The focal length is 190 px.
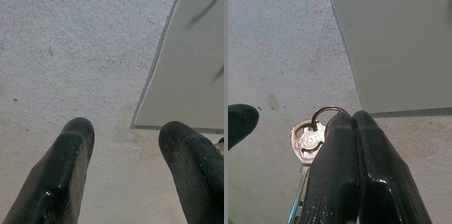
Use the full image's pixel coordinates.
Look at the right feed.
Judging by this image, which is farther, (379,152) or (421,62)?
(421,62)

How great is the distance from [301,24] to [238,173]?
0.429 meters

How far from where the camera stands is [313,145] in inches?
4.17

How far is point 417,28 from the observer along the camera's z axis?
0.407ft

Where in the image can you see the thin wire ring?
(325,112)

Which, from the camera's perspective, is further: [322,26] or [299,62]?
[299,62]

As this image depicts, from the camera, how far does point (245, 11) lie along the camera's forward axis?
0.211 meters

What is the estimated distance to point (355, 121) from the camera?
8.6 cm

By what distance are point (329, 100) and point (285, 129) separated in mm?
104

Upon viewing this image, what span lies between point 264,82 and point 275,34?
73 mm

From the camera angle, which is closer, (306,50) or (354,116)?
(354,116)

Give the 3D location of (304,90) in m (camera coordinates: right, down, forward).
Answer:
(-0.040, -0.025, 0.213)

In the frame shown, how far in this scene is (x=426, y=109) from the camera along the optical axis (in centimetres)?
15.0

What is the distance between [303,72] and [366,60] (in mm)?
76

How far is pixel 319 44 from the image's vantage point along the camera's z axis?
17.5 cm

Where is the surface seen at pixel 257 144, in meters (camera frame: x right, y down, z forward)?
(-0.151, 0.058, 0.341)

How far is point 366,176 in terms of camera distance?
2.30 inches

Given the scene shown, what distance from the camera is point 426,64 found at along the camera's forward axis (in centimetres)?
13.2
